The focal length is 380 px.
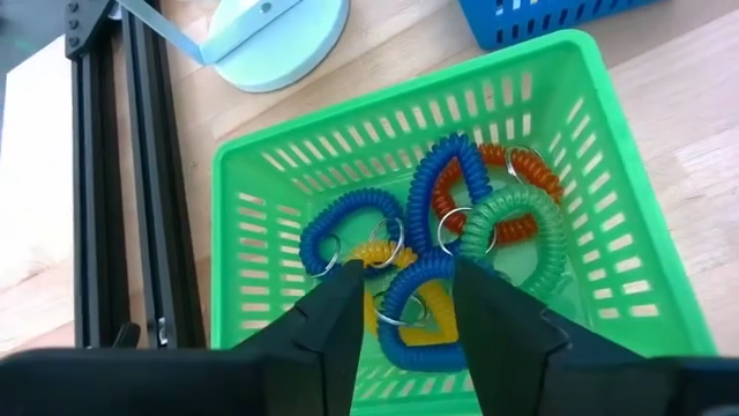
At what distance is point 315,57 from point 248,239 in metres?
0.125

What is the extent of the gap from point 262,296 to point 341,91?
12.6 centimetres

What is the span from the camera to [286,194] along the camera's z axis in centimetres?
19.1

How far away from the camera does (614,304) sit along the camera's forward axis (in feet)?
0.422

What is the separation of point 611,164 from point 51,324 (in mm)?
343

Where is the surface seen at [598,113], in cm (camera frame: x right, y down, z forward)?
(7.1, -3.1, 11.6)

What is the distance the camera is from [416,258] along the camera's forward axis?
0.161 meters

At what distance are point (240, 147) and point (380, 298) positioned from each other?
90mm

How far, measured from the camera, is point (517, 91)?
142mm

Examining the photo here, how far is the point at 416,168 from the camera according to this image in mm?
169

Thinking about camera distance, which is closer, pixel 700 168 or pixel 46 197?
pixel 700 168

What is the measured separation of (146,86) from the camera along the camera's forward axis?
0.258 meters

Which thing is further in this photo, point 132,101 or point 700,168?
point 132,101

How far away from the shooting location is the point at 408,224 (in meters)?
0.167

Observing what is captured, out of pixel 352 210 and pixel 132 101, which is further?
pixel 132 101

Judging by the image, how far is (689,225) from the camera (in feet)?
0.476

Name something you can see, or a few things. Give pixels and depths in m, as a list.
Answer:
- green basket [601,150]: 0.119 m

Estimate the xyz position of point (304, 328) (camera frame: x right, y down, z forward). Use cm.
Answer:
(-1.2, 2.0, 6.5)
